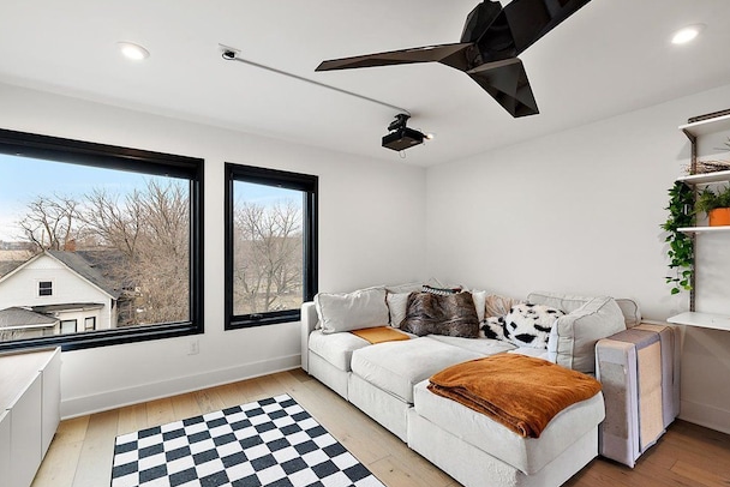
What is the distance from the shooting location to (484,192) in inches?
158

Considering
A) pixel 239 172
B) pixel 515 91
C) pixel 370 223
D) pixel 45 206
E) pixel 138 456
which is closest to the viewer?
pixel 515 91

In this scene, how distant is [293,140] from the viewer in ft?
11.9

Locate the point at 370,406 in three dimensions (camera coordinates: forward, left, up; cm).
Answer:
(258, -4, -123)

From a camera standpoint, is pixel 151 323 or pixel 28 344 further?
pixel 151 323

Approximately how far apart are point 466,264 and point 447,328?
3.69 feet

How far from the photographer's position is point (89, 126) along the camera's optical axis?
2667 mm

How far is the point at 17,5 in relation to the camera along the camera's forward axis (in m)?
1.62

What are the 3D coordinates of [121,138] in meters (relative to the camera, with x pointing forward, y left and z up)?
(2.79, 1.98, 0.85)

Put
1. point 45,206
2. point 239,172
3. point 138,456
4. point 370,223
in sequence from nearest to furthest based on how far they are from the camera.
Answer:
1. point 138,456
2. point 45,206
3. point 239,172
4. point 370,223

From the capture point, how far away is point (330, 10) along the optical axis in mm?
1672

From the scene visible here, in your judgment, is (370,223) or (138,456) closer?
(138,456)

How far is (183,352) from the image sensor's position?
120 inches

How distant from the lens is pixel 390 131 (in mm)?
3201

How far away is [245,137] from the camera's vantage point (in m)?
3.39

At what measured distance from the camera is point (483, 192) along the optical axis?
402cm

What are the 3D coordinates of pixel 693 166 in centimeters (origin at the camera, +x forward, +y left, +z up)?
(255, -242, 57)

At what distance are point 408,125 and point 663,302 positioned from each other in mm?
2512

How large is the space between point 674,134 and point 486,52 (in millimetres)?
2290

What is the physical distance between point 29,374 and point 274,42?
2.34m

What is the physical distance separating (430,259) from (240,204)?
2.56 m

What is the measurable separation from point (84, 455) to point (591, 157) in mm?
4440

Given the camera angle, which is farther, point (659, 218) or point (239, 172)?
point (239, 172)
